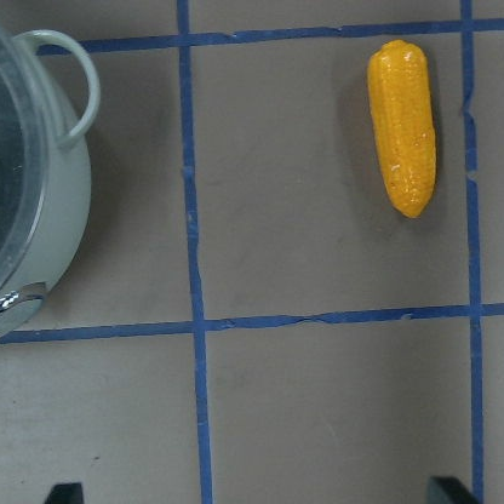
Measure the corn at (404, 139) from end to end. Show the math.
True span ≈ 13.7 cm
Opposite edges: (393, 41), (413, 217)
Apparent span = sqrt((413 - 393)^2 + (217 - 41)^2) = 177 px
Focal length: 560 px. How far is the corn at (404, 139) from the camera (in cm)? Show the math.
Depth = focal length * true span / apparent span = 560 * 13.7 / 177 = 43.3 cm
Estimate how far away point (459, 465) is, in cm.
48.4
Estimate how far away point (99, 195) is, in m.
0.47
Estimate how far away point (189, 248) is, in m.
0.47
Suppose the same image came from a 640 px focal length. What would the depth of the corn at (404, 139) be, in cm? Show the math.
Depth = focal length * true span / apparent span = 640 * 13.7 / 177 = 49.5 cm
